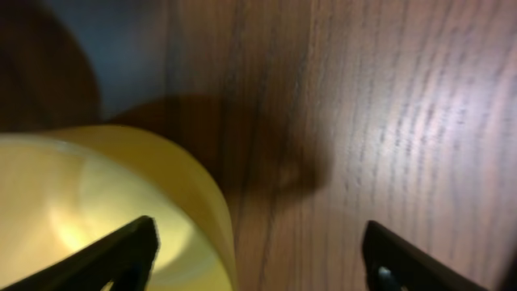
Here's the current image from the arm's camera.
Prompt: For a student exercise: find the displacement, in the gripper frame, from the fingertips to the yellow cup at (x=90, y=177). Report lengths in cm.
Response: left 7.7, up 0.7 and forward 3.1

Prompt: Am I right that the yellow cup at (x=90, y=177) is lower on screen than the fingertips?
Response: no

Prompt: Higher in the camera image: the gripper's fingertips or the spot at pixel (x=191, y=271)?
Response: the gripper's fingertips

